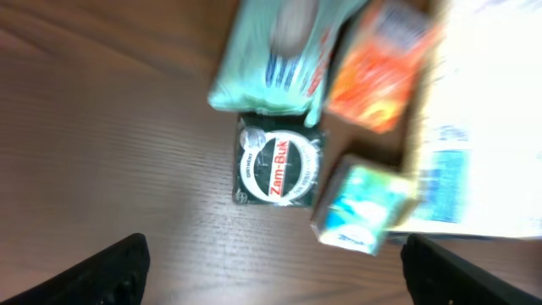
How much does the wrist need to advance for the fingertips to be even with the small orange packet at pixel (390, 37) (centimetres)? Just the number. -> 11.4
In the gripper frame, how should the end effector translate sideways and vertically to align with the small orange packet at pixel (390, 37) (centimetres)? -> right: 7.4, up: 6.2
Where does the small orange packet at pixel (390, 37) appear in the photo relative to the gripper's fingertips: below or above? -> above
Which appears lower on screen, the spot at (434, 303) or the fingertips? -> the spot at (434, 303)
